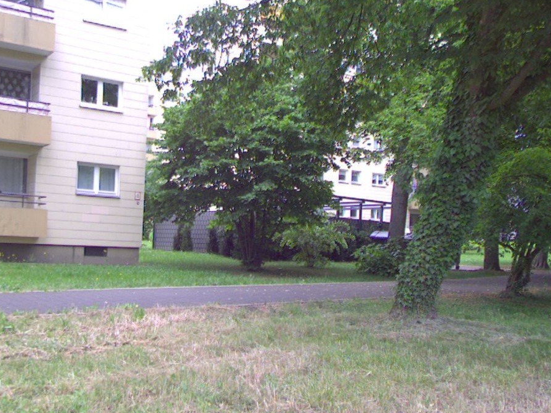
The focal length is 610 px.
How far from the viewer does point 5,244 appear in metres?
16.9

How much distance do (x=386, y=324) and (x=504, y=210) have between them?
4602 mm

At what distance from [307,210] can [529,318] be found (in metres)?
8.57

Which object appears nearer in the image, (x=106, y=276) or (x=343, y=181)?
(x=106, y=276)

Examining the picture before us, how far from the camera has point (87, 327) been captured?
23.0 ft

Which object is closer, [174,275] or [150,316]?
[150,316]

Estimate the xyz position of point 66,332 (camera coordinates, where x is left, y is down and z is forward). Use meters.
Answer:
(2.29, 1.34, 6.42)

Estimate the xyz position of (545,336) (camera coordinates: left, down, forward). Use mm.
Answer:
(-3283, 1558, 8098)

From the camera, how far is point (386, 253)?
804 inches

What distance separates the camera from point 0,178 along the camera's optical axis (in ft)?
58.8

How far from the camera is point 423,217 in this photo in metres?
8.93

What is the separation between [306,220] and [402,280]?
12401 millimetres

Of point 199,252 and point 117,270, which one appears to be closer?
point 117,270

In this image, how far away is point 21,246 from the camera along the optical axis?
17.2 metres

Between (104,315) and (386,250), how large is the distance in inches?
551

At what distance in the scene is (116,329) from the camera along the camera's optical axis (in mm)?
7077

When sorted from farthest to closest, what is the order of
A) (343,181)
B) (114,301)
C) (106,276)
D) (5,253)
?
(343,181) → (5,253) → (106,276) → (114,301)

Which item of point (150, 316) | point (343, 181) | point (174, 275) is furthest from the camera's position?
point (343, 181)

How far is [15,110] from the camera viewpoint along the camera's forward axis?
54.1ft

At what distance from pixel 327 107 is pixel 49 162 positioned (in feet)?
33.3

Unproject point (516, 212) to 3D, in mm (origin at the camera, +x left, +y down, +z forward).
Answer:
(-4188, 118, 11632)

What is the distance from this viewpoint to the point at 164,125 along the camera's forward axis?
56.6ft

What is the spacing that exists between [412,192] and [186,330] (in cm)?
379
